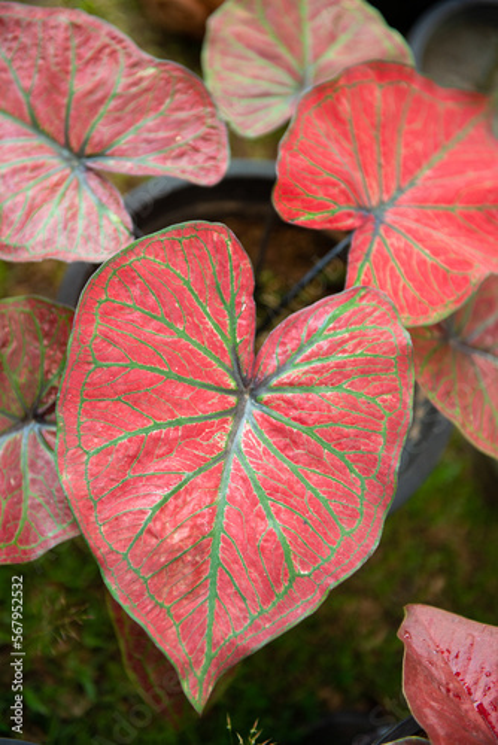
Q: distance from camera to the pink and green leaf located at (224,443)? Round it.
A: The depth is 0.43 metres.
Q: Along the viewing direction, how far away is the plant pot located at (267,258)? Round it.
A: Close to 0.67 metres.
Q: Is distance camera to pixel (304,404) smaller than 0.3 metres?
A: No
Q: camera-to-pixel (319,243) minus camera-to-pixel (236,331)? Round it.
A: Pixel (319,243) is farther by 0.23 metres.
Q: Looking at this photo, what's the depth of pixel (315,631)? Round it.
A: The camera is 0.67 metres from pixel (315,631).
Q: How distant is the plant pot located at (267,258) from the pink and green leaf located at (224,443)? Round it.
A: Estimated: 0.27 metres.
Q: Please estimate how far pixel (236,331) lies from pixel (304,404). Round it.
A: They're about 0.04 metres apart.
